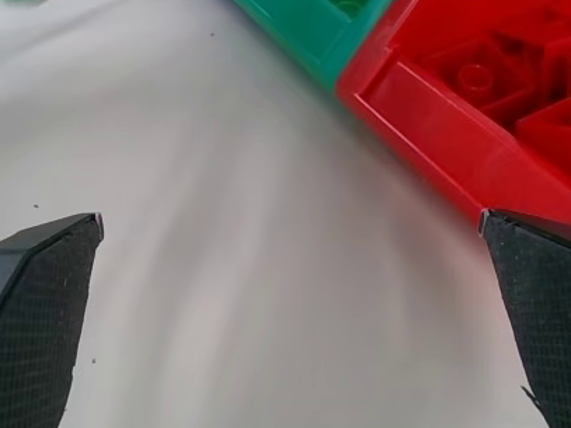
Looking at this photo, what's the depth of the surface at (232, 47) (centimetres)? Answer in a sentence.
By my estimate, the surface at (232, 47) is 30.2 cm from the camera.
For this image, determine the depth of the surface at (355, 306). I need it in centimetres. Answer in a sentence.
Looking through the camera, the surface at (355, 306) is about 18.4 cm away.
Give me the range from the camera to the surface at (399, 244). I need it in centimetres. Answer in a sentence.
Relative to the camera, the surface at (399, 244) sits at a depth of 20.1 cm.
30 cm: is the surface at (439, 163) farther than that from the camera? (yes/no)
no
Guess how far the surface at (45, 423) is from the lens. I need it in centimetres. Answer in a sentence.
In camera coordinates, the surface at (45, 423) has a depth of 7.6 cm.
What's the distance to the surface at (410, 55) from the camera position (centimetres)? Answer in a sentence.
Measured from the camera, the surface at (410, 55) is 21.2 cm away.
